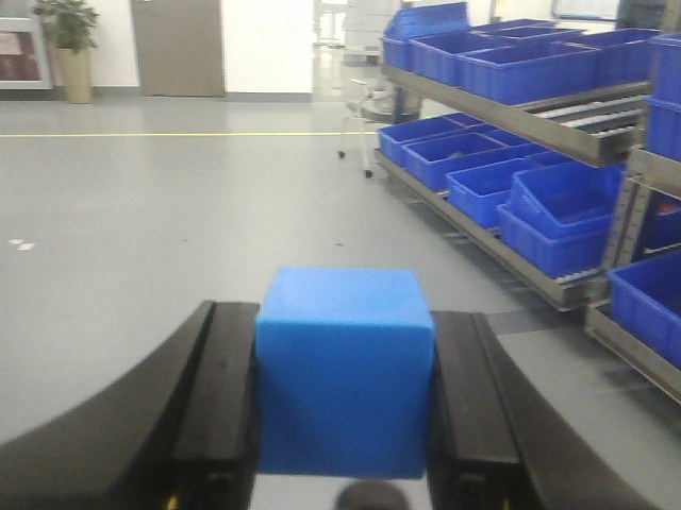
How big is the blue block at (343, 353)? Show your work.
True size ≈ 4.2 cm
Edge pixels: (341, 475), (346, 269)
Size in the image = √((346 − 341)² + (475 − 269)²) = 206 px
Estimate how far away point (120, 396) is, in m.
0.080
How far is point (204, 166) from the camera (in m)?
3.555
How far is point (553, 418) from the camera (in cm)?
8.2
